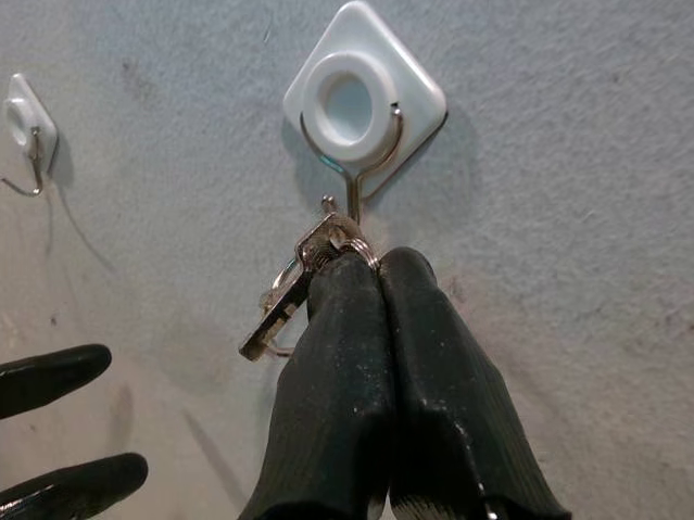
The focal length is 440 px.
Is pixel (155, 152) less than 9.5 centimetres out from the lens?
no
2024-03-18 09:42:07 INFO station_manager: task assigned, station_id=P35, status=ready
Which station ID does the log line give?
Station P35
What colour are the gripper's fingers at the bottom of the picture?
Black
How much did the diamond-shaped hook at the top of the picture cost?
I can't tell its price from the photo.
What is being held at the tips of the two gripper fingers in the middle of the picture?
Keys on a ring
